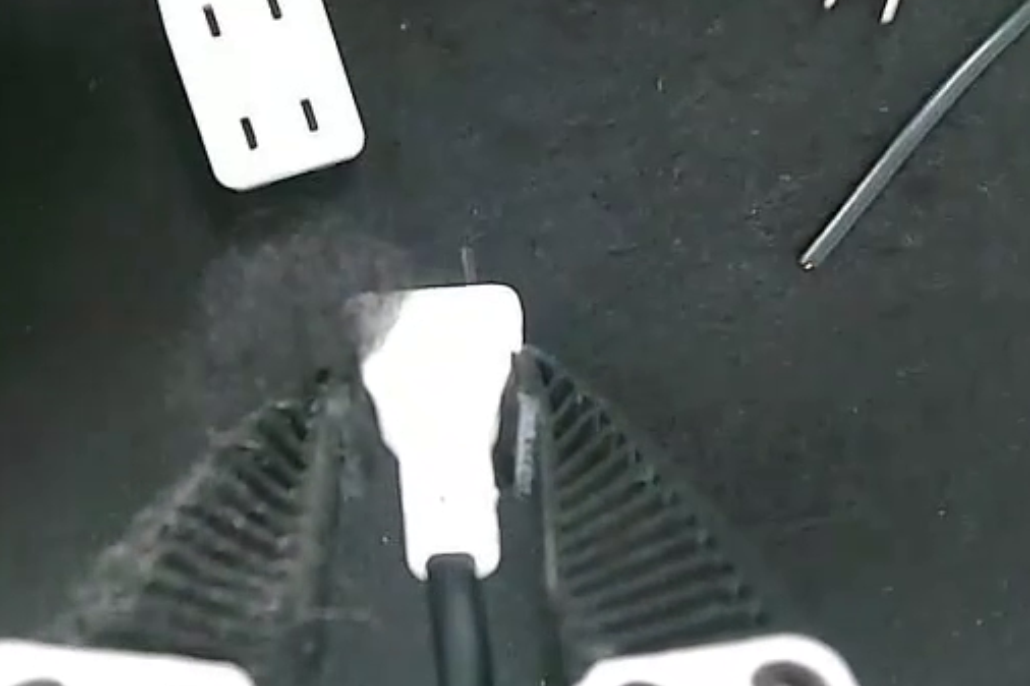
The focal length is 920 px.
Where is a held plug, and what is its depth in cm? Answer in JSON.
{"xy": [442, 363], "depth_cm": 12.0}
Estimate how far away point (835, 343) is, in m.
0.218
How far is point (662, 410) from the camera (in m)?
0.213
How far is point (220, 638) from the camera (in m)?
0.083
